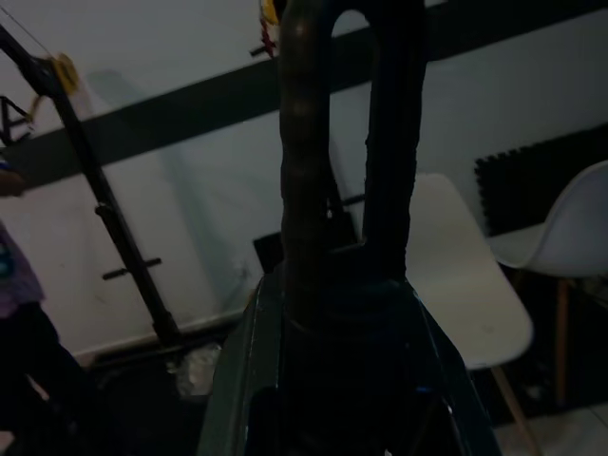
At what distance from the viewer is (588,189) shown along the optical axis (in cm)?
91.5

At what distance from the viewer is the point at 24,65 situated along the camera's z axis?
146.4cm

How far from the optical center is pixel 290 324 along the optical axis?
0.07 meters

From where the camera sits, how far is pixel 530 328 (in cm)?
91.9

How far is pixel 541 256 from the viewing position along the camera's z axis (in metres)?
1.03

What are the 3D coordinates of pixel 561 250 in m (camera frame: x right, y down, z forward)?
(0.682, 0.061, 1.006)

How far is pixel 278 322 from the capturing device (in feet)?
0.25

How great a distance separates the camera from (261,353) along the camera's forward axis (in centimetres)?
6.9

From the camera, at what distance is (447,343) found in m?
0.08

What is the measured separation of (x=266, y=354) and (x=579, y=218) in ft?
3.73

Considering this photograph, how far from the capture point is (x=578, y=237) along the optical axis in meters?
0.99

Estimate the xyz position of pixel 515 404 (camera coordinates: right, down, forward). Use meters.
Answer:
(0.544, 0.457, 0.980)

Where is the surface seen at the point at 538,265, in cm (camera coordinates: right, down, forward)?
(64.3, 10.5, 104.6)
